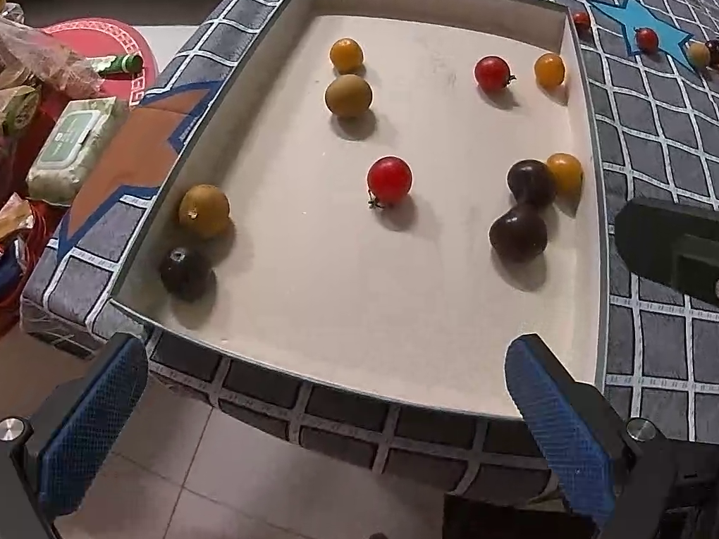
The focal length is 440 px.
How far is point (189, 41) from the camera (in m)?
0.314
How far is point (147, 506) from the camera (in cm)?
59.2
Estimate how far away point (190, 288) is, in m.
0.195
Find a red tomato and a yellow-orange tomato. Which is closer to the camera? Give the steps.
Red tomato: at (390, 177), depth ≈ 20.7 cm
Yellow-orange tomato: at (550, 68), depth ≈ 25.2 cm
Comparison: 20.7 < 25.2
Closer to the camera: red tomato
